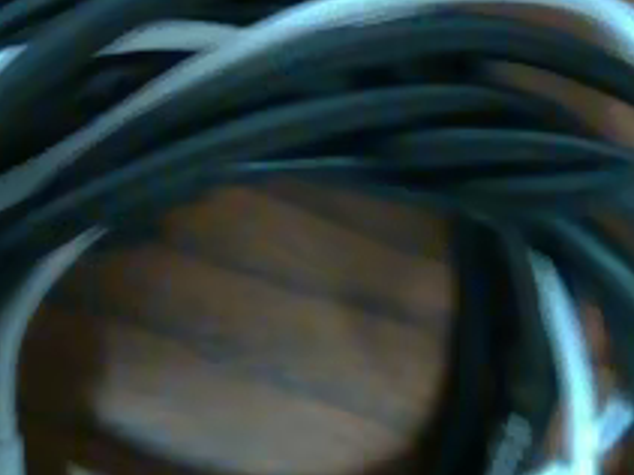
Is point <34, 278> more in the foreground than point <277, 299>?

Yes.

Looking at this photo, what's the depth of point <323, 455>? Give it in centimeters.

12.9

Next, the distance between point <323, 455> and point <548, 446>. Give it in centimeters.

3.1

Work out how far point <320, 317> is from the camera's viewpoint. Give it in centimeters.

12.7

